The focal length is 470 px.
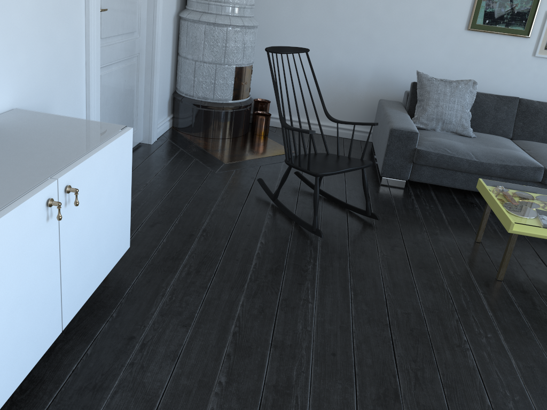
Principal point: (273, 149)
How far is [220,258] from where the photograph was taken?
251 centimetres

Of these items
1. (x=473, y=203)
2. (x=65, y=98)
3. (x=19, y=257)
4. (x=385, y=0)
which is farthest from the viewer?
(x=385, y=0)

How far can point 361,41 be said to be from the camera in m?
4.52

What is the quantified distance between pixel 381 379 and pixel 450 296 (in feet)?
2.58

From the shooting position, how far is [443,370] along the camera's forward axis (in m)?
1.94

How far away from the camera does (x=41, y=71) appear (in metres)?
2.29

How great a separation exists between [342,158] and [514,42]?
2.38 meters

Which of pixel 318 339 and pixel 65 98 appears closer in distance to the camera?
pixel 318 339

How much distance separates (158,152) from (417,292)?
7.46ft

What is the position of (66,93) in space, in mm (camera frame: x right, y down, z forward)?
(-1121, -302, 2547)

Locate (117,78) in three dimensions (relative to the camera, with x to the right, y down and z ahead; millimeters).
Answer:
(-1087, -490, 3282)

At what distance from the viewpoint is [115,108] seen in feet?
10.9

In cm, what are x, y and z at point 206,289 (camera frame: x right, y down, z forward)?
(-32, 67, 224)

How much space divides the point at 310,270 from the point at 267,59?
106 inches

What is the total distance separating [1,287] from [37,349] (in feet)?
1.24

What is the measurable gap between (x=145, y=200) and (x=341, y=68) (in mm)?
2465

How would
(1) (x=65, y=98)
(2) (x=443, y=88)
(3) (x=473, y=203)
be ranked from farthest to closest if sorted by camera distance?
(2) (x=443, y=88) > (3) (x=473, y=203) > (1) (x=65, y=98)

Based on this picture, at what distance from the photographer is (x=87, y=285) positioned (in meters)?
1.87

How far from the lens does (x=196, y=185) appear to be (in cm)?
331

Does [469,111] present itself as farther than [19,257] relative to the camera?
Yes

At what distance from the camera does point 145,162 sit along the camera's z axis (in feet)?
11.8

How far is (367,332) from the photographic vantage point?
2099mm
